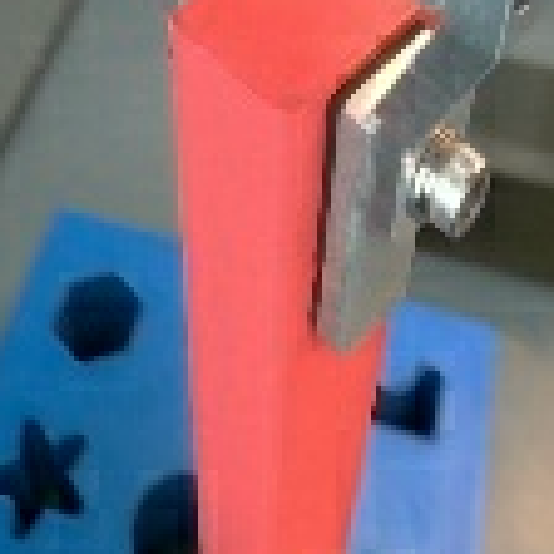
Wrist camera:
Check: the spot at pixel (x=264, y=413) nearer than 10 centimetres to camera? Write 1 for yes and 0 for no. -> 0
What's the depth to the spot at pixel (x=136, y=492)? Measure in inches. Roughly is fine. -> 13 inches.
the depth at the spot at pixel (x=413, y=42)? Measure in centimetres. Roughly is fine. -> 13 centimetres.
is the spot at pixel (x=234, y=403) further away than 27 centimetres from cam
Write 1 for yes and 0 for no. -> 0
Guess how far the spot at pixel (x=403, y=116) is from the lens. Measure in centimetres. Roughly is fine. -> 12 centimetres.
